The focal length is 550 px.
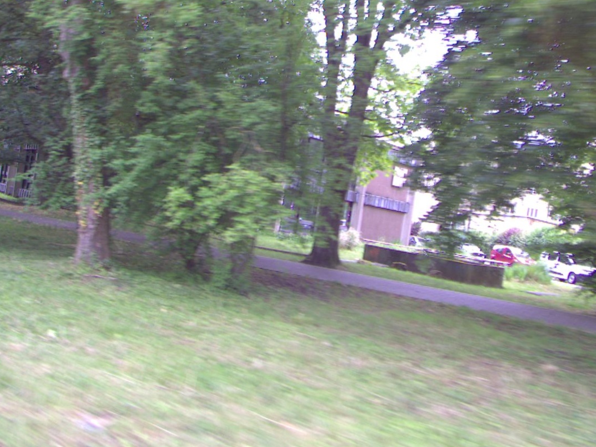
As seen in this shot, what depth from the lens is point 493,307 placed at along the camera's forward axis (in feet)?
37.8

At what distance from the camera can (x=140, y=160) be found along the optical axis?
913 cm

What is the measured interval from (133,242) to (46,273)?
775 centimetres

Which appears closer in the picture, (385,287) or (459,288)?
(385,287)

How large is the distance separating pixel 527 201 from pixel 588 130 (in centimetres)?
92

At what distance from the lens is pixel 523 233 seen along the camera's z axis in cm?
4351

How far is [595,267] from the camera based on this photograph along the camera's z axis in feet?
46.1

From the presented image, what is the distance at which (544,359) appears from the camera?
288 inches

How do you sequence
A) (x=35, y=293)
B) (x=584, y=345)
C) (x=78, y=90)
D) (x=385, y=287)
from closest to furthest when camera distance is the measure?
(x=35, y=293) < (x=584, y=345) < (x=78, y=90) < (x=385, y=287)

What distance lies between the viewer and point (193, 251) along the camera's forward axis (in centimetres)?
1039

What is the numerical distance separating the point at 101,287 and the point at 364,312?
15.1ft

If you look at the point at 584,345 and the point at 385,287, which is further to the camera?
the point at 385,287

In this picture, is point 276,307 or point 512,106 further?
point 276,307

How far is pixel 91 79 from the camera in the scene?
943 centimetres

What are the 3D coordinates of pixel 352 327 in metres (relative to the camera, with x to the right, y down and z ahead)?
(0.84, 1.52, 8.34)

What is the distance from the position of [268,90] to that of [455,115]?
329 cm

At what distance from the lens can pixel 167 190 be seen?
9.49m

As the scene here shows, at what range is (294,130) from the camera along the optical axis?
985 centimetres

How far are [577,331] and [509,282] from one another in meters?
13.8

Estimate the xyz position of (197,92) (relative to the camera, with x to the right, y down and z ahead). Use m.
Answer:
(-1.59, -2.00, 8.83)

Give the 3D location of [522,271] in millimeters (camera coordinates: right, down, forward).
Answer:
(9883, 2034, 23745)

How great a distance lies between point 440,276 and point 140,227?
12.3 metres

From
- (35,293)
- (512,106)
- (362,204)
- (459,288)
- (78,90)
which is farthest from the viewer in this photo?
(362,204)
